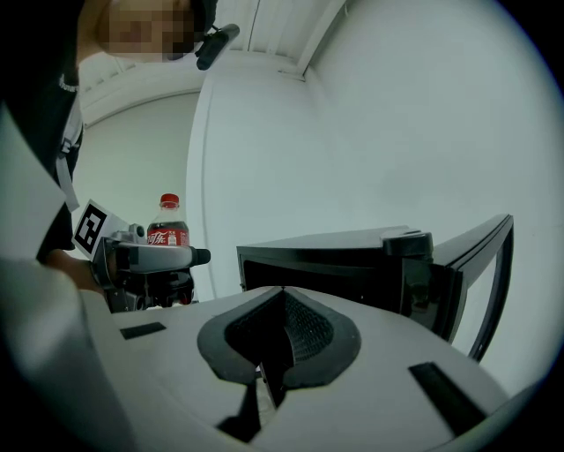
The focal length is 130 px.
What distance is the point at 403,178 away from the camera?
1.733 ft

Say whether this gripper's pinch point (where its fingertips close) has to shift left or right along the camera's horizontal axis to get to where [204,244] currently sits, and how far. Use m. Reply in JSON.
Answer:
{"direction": "left", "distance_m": 0.427}

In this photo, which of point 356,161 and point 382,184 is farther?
point 356,161

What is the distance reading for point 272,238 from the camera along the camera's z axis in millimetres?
788

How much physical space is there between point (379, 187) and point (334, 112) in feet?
2.258

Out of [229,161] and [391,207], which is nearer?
[391,207]

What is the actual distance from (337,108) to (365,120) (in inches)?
11.31

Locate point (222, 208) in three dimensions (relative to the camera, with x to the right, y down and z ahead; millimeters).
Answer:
(-343, -88, 719)

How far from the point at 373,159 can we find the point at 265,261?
0.836 meters

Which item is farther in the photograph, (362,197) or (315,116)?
(315,116)

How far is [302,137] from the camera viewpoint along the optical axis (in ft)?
2.968

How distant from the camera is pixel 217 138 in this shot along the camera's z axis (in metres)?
0.730

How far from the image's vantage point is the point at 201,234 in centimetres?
66.9

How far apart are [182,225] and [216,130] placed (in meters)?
0.898

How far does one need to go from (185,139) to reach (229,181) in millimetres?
654

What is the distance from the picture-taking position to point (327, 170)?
0.940 metres

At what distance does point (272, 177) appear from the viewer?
2.683 feet

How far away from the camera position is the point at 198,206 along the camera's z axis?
0.674 m

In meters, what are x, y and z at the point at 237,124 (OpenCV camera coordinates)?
(-0.314, -0.695, 0.773)

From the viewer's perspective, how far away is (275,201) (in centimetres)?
81.1

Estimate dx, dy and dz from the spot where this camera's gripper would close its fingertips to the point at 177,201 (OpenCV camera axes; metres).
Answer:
(-0.158, -0.088, 0.070)

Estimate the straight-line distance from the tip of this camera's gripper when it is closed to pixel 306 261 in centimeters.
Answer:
8.7

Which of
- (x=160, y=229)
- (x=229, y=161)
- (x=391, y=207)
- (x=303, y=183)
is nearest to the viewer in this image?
(x=160, y=229)

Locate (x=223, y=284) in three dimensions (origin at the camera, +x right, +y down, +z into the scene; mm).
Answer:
(-339, 346, 687)

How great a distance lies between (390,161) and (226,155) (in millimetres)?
962

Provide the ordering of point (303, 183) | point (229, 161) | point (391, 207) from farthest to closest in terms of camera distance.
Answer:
point (303, 183)
point (229, 161)
point (391, 207)

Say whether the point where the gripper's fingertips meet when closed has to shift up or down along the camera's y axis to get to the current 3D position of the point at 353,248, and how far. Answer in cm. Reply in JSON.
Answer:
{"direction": "up", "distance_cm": 2.6}
